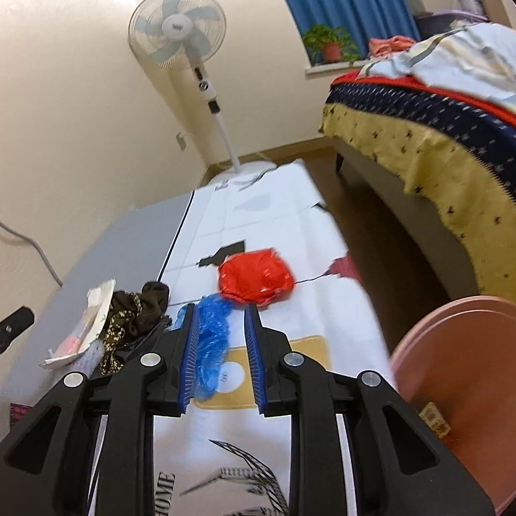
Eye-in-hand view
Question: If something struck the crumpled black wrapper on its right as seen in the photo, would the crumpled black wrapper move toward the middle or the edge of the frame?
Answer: The edge

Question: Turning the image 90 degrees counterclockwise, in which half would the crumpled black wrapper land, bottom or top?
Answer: Bottom

